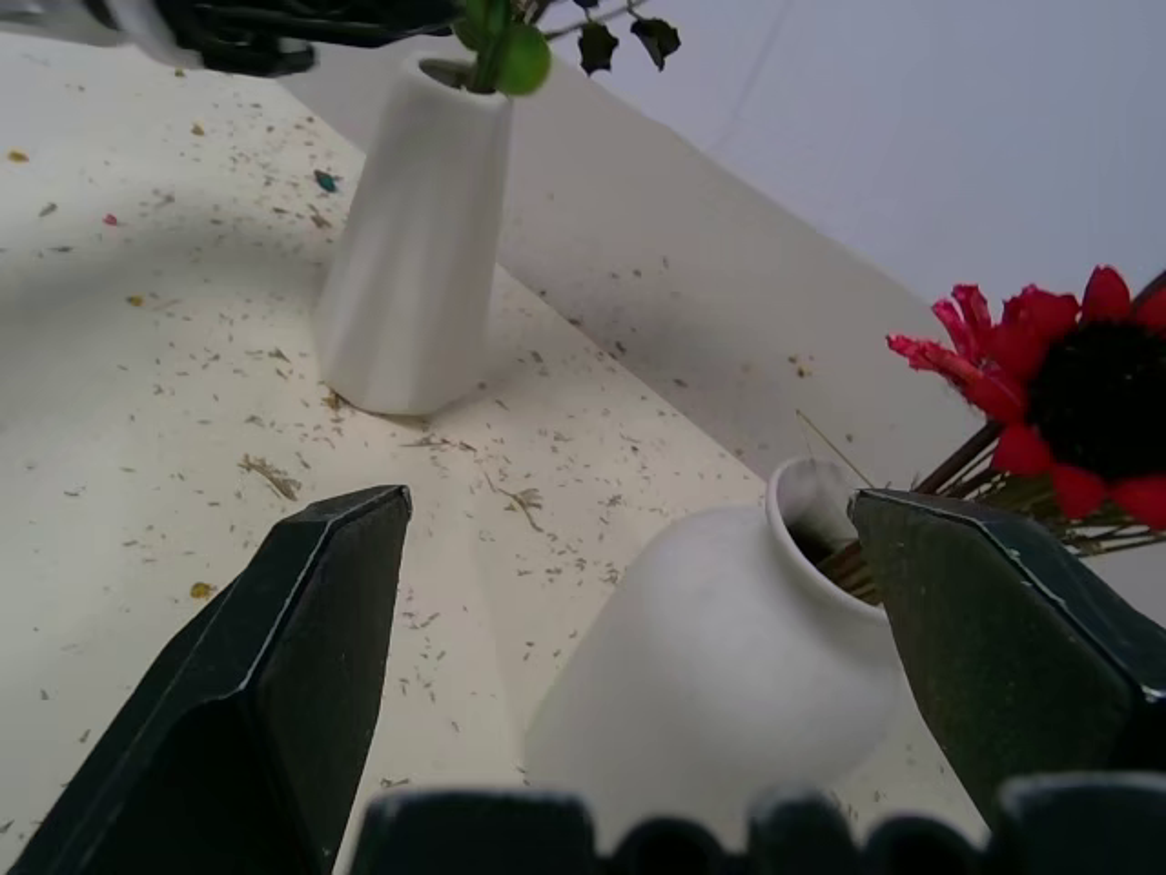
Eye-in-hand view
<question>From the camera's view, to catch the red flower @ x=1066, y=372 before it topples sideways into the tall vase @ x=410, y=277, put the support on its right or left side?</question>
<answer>left</answer>
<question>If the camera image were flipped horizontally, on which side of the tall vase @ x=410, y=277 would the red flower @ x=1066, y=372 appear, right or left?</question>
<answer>left</answer>
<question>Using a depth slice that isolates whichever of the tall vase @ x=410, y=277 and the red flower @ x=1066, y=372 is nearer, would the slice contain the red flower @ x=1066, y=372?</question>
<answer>yes</answer>
